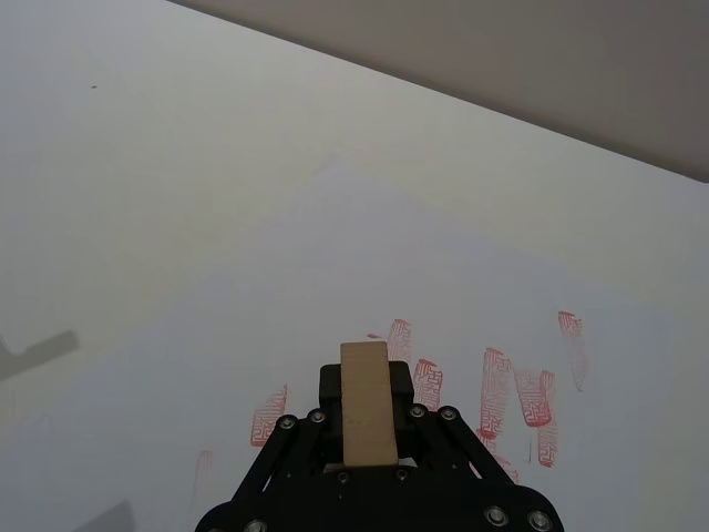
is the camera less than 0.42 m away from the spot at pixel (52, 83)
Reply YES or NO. YES
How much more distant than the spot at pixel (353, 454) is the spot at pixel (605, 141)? Estimated 0.160 m.
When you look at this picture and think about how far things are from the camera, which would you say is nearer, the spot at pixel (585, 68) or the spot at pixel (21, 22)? The spot at pixel (585, 68) sits closer.
